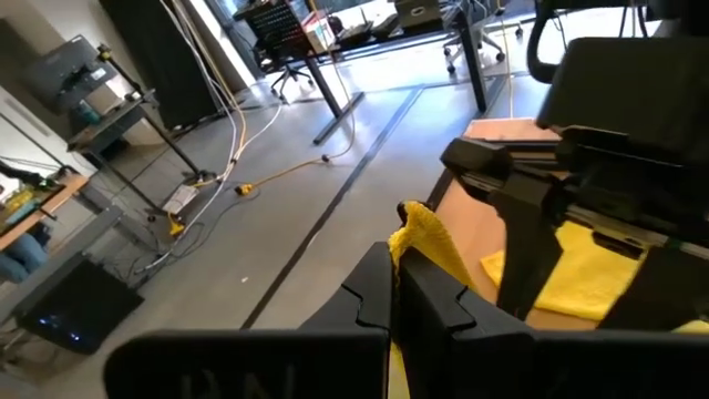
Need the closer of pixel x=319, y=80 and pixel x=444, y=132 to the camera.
Pixel x=444, y=132.
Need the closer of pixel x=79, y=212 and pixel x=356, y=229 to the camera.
Pixel x=356, y=229.
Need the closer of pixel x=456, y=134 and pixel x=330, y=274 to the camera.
Pixel x=330, y=274.
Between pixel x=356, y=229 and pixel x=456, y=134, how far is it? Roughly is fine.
3 feet.
